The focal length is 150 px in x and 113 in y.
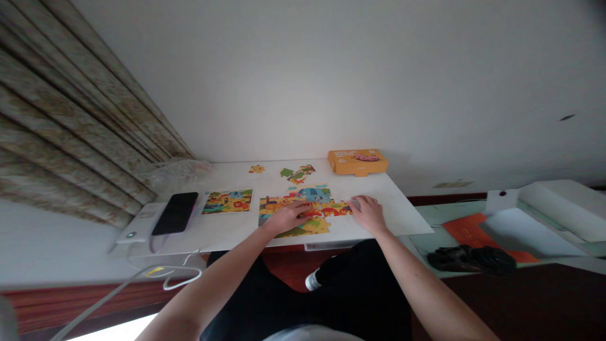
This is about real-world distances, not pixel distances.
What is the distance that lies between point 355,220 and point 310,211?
0.145 meters

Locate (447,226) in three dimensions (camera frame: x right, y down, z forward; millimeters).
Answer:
(725, 363, 725)

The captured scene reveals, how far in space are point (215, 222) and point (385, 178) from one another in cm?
66.3

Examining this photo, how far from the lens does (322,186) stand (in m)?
0.574

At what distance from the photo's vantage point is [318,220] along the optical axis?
460 millimetres

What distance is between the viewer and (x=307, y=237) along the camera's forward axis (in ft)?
1.398

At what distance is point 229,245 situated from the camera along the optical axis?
1.292 ft

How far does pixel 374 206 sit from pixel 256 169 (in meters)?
0.492

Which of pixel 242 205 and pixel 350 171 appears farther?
pixel 350 171

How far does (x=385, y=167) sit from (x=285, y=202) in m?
0.463

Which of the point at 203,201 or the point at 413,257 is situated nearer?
the point at 413,257

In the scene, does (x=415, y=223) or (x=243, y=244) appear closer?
(x=243, y=244)

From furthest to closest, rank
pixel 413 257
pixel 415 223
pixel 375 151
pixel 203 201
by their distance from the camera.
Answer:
pixel 375 151 > pixel 203 201 > pixel 415 223 > pixel 413 257

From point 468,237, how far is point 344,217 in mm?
618

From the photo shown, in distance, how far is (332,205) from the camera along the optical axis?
50.7 centimetres

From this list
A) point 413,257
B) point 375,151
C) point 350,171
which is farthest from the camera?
point 375,151

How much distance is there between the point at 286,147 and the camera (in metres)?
0.737

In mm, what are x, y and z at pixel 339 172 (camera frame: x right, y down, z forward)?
(160, 7, 612)

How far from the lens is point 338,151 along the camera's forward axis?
67.8 cm

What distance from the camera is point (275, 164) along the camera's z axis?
68.3 cm

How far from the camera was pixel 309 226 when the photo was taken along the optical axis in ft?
1.464

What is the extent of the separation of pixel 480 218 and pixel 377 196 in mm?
468

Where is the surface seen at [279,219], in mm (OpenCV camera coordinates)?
(-57, 173, 398)
